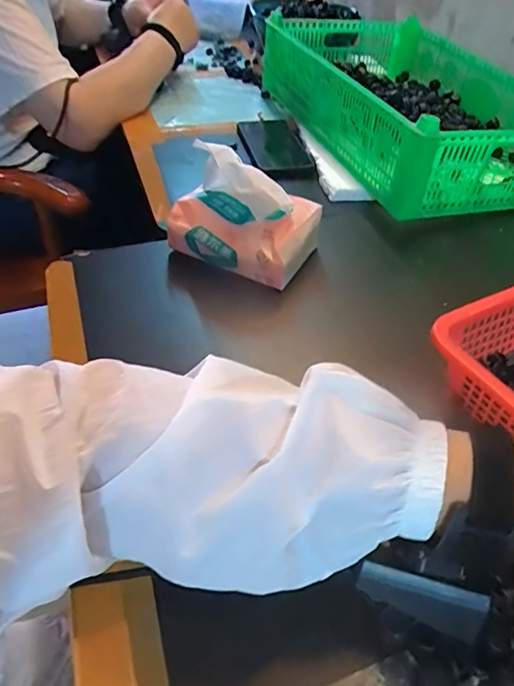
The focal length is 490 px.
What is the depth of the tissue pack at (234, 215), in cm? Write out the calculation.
Edge pixels: (177, 200), (314, 251)
Real size ≈ 14.7 cm
Apparent size = √((314 − 177)² + (251 − 200)²) = 146 px
Distance = focal length × real size / apparent size = 490 × 14.7 / 146 = 49.3 cm
